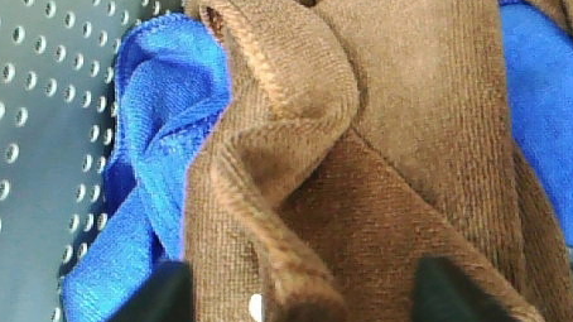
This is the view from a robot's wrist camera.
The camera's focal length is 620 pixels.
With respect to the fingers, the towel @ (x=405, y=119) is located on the right.
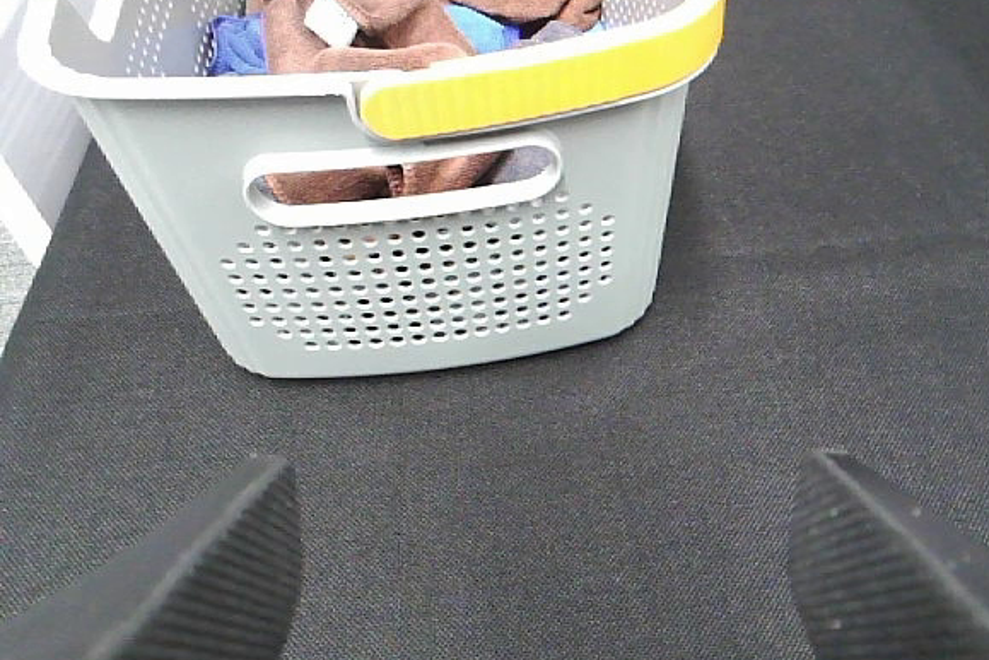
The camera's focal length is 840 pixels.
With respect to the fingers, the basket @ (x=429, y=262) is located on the left.
